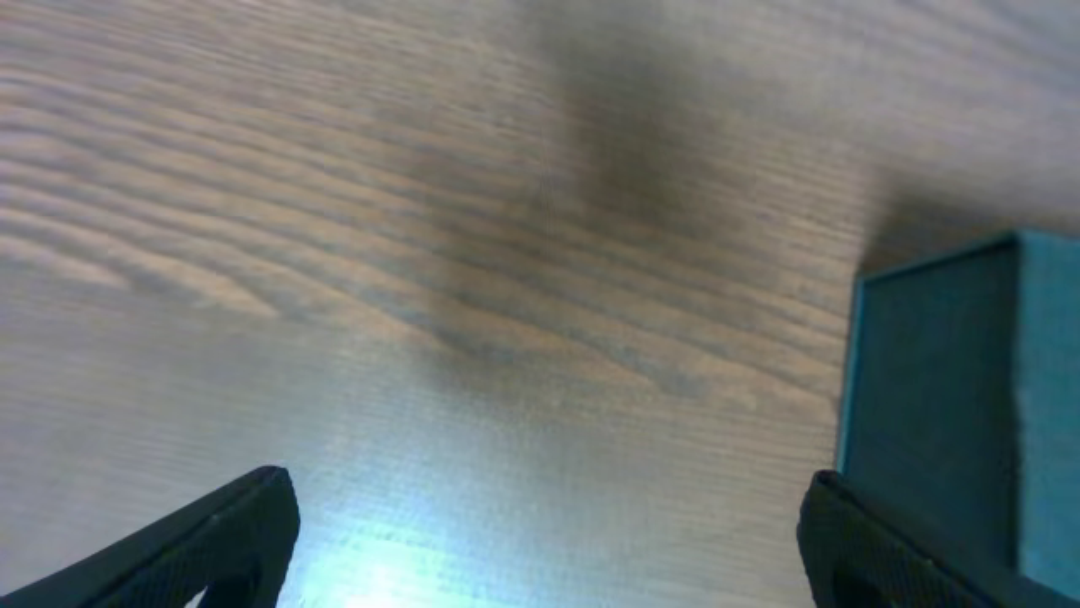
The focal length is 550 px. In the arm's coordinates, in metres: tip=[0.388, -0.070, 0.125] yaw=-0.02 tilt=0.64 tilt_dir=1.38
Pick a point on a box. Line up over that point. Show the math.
Box: at (957, 448)
Going straight down, the gripper lands at: (501, 443)
Offset right in the image: about 0.143 m
Offset up in the image: about 0.003 m
Image right, in the arm's axes = (cos(yaw), sin(yaw)) = (cos(-0.02), sin(-0.02)) = (1.000, -0.020)
Image up, in the arm's axes = (-sin(yaw), cos(yaw)) = (0.020, 1.000)
Move = offset right * image right + offset up * image up = 0.143 * (1.000, -0.020) + 0.003 * (0.020, 1.000) = (0.143, 0.000) m
Target = tip + move = (0.388, -0.070) + (0.143, 0.000) = (0.531, -0.070) m
Length of the move = sqrt(0.143^2 + 0.000^2) = 0.143 m
Already lined up (within 0.02 m)? 0.143 >= 0.02, so no
